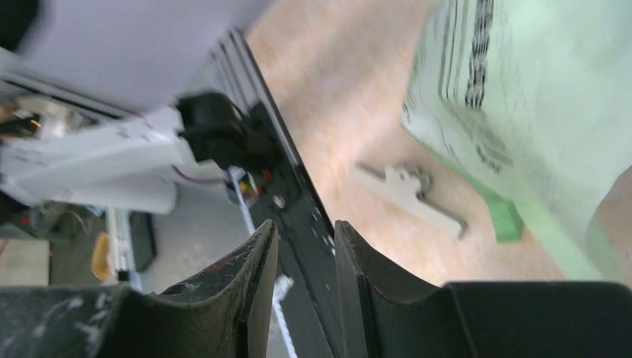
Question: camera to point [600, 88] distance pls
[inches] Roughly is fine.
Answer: The camera is 4 inches from point [600, 88].

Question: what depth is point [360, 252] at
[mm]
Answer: It's about 101 millimeters away.

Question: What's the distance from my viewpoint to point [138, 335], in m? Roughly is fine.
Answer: It's about 0.04 meters away.

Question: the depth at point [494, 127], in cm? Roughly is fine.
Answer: I'd estimate 14 centimeters.

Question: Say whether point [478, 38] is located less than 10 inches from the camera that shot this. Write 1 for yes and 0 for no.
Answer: 1

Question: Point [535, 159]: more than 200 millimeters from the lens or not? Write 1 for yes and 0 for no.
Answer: 0

